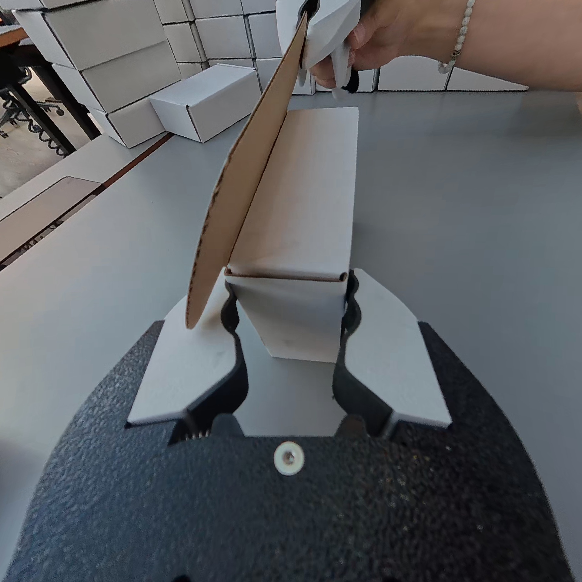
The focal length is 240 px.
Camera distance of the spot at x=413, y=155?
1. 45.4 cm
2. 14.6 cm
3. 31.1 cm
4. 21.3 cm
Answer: 3.
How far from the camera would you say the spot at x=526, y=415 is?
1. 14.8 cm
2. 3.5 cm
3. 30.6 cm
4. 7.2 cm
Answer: 1.
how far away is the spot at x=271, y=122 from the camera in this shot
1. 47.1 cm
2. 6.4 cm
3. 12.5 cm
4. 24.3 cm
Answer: 3.
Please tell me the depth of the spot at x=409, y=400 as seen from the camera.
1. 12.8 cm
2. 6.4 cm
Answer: 2.
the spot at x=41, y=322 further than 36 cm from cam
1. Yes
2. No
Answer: 2.
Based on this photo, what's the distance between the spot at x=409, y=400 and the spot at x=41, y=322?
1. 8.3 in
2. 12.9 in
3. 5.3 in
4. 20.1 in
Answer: 2.
